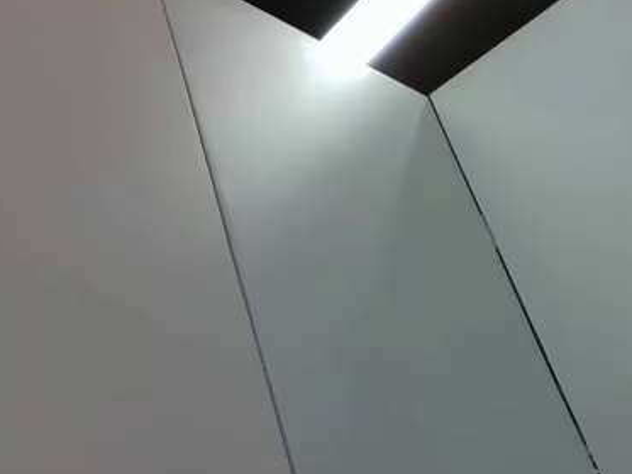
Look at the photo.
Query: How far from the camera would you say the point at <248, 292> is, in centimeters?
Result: 76.7 cm.
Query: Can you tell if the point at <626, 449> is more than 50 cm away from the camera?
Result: Yep.
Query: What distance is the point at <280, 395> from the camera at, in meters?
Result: 0.720 m.
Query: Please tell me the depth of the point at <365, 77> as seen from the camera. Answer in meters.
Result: 1.188 m.
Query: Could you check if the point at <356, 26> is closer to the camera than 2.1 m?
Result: Nope.
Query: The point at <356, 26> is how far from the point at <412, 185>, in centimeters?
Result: 186.4 cm.
